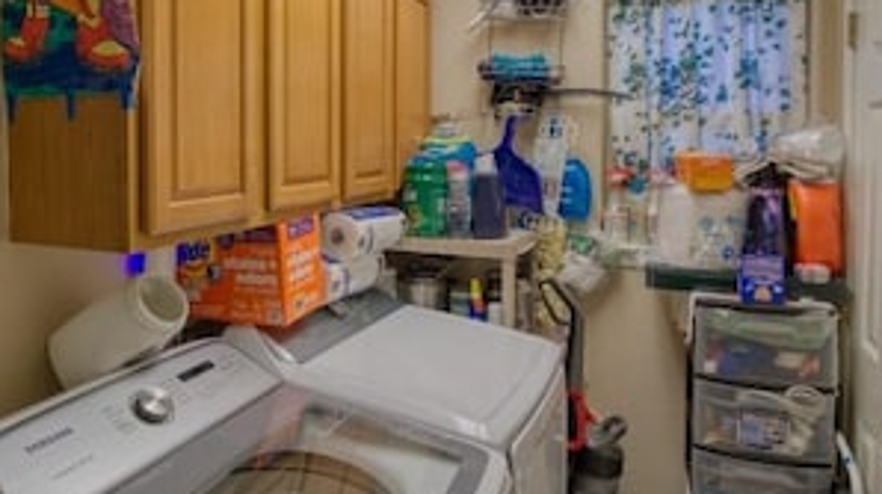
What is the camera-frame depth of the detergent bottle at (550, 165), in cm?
247.1
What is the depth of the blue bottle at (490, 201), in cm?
221.7
